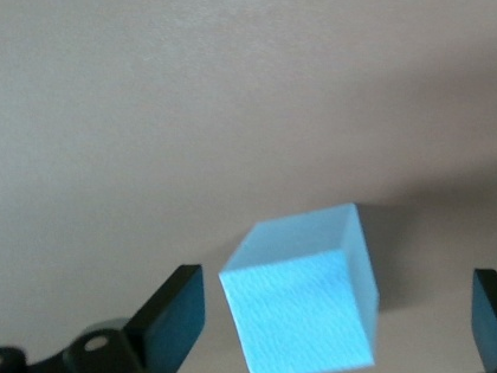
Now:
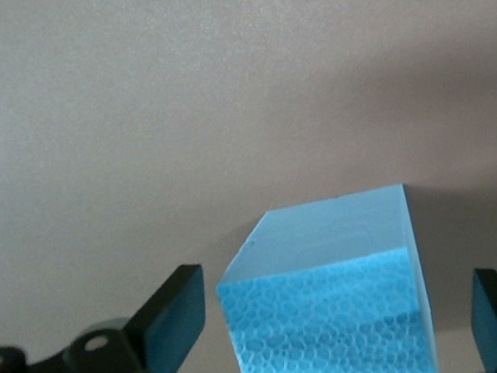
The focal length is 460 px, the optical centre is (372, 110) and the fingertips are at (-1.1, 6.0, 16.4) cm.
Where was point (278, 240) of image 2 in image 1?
[271, 242]
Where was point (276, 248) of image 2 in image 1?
[270, 246]
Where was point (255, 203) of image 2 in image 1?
[250, 213]
